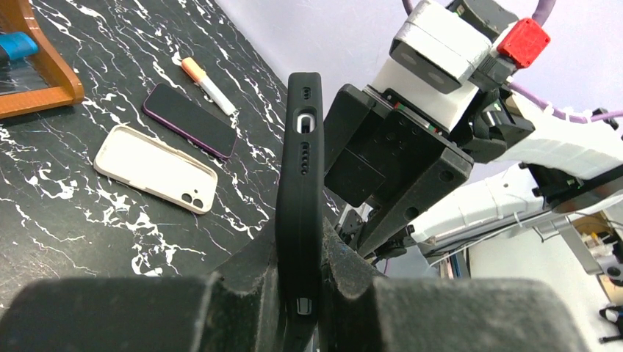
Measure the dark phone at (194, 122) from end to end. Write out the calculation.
Physical span ≈ 14.5 cm
Edge pixels: (149, 95), (234, 146)
Apparent span = √((234 - 149)² + (146 - 95)²) = 99 px
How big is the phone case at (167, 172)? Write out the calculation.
Physical span ≈ 15.2 cm
Edge pixels: (102, 145), (214, 191)
Apparent span = √((214 - 102)² + (191 - 145)²) = 121 px
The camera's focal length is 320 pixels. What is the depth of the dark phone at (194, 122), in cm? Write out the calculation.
Distance = focal length × physical span / apparent span = 320 × 14.5 / 99 = 46.9 cm
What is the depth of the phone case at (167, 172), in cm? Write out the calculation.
Distance = focal length × physical span / apparent span = 320 × 15.2 / 121 = 40.2 cm
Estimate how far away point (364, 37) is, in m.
0.685
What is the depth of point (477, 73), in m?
0.154
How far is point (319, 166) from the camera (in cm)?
9.0
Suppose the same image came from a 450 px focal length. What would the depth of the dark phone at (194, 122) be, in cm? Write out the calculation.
Distance = focal length × physical span / apparent span = 450 × 14.5 / 99 = 65.9 cm
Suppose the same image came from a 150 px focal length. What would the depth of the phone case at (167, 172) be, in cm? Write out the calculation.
Distance = focal length × physical span / apparent span = 150 × 15.2 / 121 = 18.8 cm
